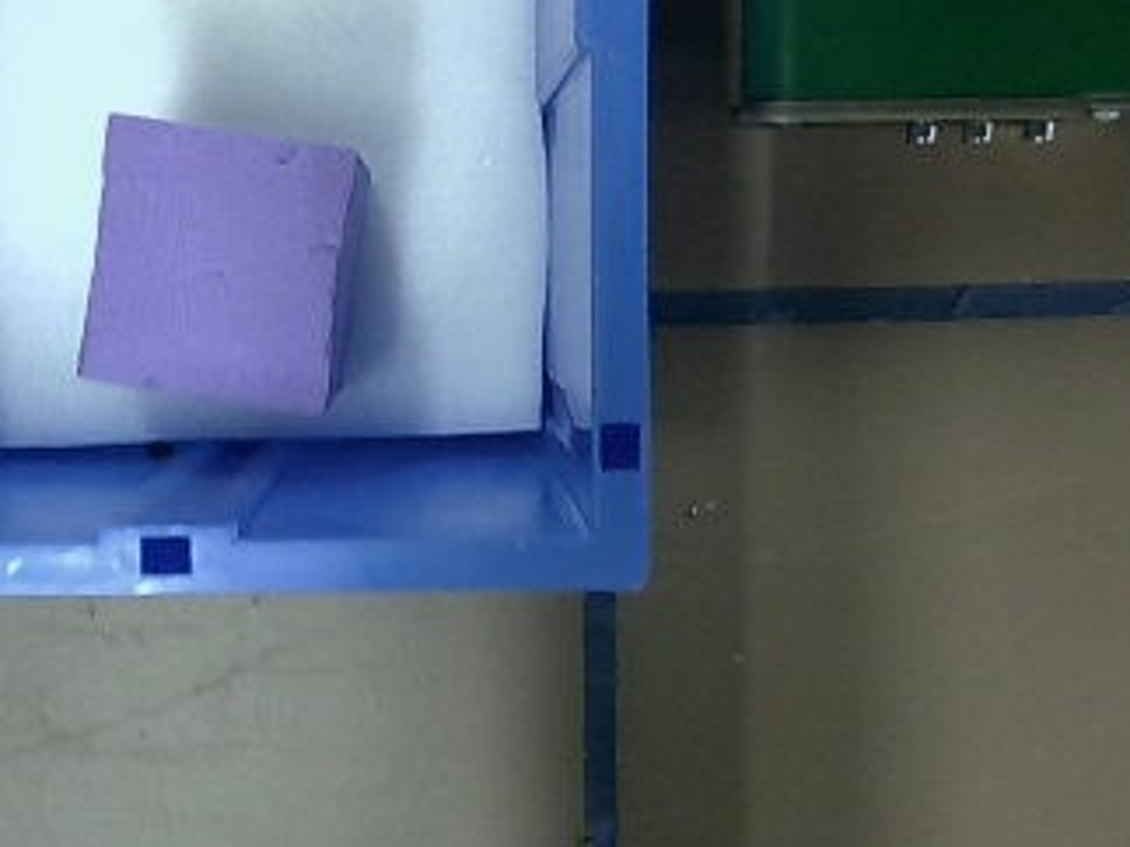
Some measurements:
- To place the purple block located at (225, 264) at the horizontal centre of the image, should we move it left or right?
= right
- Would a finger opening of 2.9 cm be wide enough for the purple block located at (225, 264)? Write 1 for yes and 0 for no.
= 0
